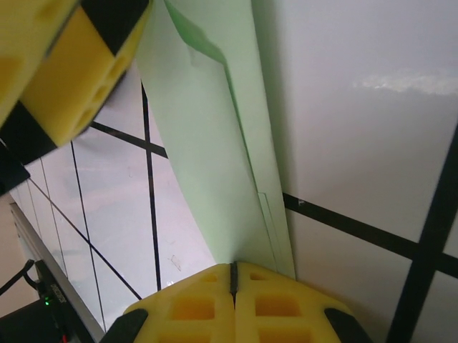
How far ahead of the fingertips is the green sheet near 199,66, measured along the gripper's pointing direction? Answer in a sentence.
The approach-axis offset between the TCP and the green sheet near 199,66 is 19 millimetres.

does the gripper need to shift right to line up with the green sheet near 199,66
No

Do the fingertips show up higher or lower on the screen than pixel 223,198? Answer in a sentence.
The fingertips are lower in the picture.

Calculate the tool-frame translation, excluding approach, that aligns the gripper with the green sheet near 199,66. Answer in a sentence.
In the gripper's own frame, pointing the fingers straight at the green sheet near 199,66 calls for a shift of 11 millimetres to the left and 64 millimetres up.

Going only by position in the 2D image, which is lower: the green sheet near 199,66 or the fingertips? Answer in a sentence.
In the 2D image, the fingertips appear lower than the green sheet near 199,66.

